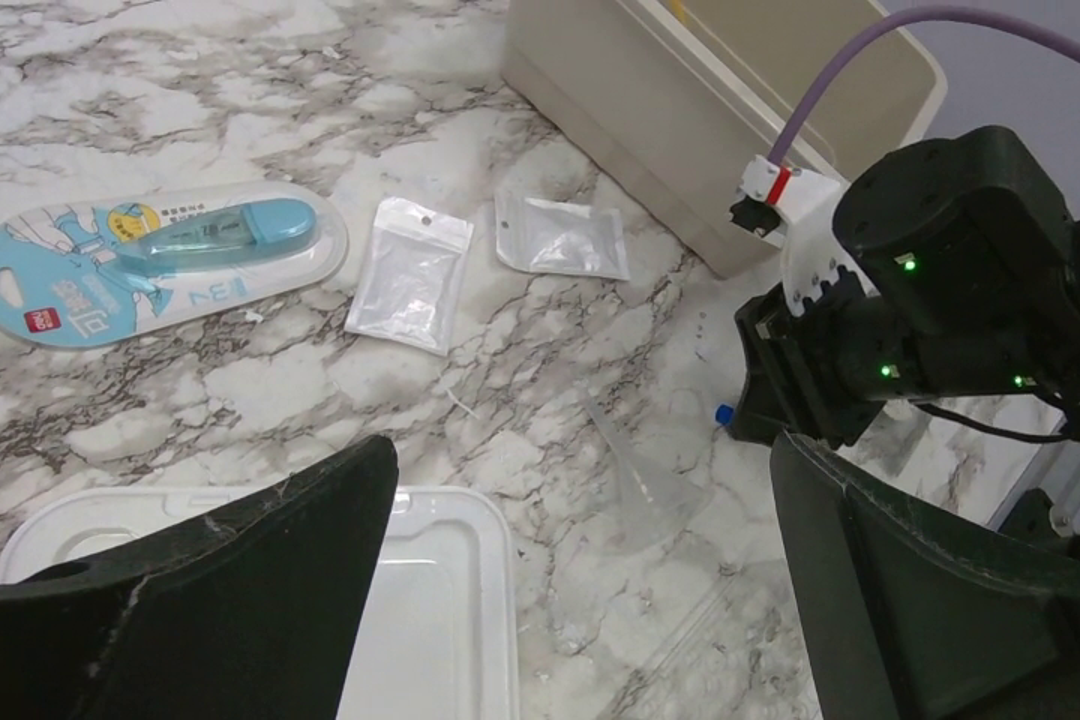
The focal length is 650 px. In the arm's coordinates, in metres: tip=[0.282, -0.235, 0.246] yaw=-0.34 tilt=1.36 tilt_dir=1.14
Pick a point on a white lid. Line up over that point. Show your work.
White lid: pixel (432, 671)
Going straight down, the gripper lands at: (424, 585)
Gap right in the picture ≈ 0.009 m
Gap up in the picture ≈ -0.038 m
Picture right, in the arm's axes = (cos(yaw), sin(yaw)) = (cos(-0.34), sin(-0.34)) = (0.943, -0.333)
Picture up, in the arm's axes = (-sin(yaw), cos(yaw)) = (0.333, 0.943)
Move = gap right × picture right + gap up × picture up = 0.009 × (0.943, -0.333) + (-0.038) × (0.333, 0.943) = (-0.004, -0.039) m
Goal = tip + move = (0.282, -0.235) + (-0.004, -0.039) = (0.278, -0.274) m
Distance to move = √((-0.004)² + (-0.039)²) = 0.039 m
Lined up before the move (within 0.02 m)? 0.039 ≥ 0.02, so no
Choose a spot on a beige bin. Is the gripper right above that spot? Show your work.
Beige bin: pixel (671, 96)
Going straight down, the gripper lands at: (424, 585)
Gap right in the picture ≈ 0.098 m
Gap up in the picture ≈ 0.285 m
Picture right, in the arm's axes = (cos(yaw), sin(yaw)) = (cos(-0.34), sin(-0.34)) = (0.943, -0.333)
Picture up, in the arm's axes = (-sin(yaw), cos(yaw)) = (0.333, 0.943)
Move = gap right × picture right + gap up × picture up = 0.098 × (0.943, -0.333) + 0.285 × (0.333, 0.943) = (0.187, 0.236) m
Goal = tip + move = (0.282, -0.235) + (0.187, 0.236) = (0.469, 0.001) m
Distance to move = √(0.187² + 0.236²) = 0.301 m
Lined up (within 0.02 m)? 0.301 ≥ 0.02, so no
